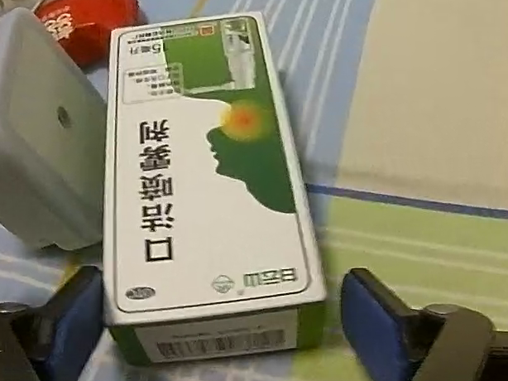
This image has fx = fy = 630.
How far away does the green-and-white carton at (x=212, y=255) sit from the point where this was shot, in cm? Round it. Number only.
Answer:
16
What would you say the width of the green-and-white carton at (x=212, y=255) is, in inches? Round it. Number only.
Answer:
2
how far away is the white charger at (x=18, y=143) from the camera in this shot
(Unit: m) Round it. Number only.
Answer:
0.16
